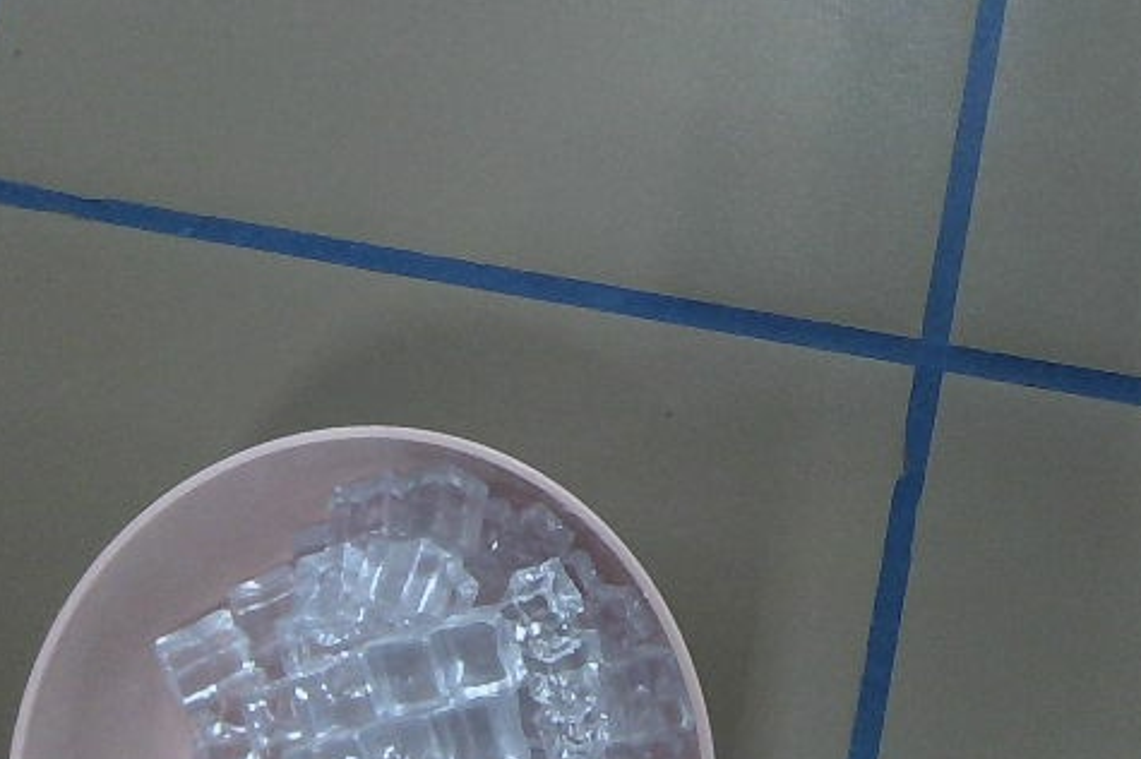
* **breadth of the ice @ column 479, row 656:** 25 millimeters
